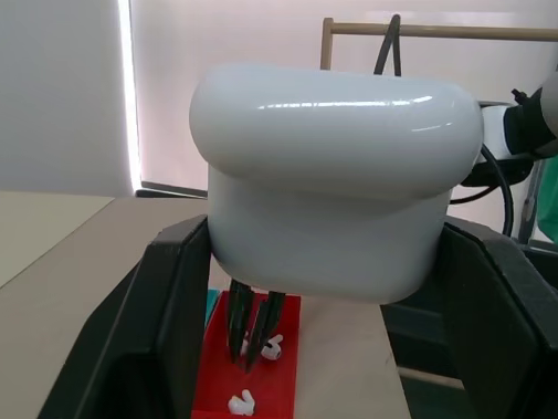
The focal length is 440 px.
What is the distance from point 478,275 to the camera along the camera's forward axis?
0.077 metres

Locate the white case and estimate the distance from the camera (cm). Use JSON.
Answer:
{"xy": [333, 189], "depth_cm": 8.0}

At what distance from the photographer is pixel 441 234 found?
0.308ft

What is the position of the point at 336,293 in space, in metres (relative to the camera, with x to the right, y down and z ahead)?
(0.013, 0.019, 0.097)

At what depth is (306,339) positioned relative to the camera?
36.2 cm

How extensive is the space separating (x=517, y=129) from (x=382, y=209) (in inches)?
12.54

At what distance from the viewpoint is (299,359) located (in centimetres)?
33.7

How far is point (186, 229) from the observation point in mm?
93

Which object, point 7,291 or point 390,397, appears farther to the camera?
point 7,291

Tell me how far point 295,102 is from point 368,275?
4.1cm

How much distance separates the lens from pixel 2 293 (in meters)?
0.432

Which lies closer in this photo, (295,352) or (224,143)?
(224,143)

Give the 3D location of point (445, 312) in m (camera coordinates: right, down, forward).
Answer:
(0.035, 0.021, 0.091)

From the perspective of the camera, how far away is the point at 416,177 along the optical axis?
7.5 centimetres

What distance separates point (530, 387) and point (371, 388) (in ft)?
0.891

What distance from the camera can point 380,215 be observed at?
87 mm

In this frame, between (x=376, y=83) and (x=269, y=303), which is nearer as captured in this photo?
(x=376, y=83)

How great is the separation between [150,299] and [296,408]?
0.255 m
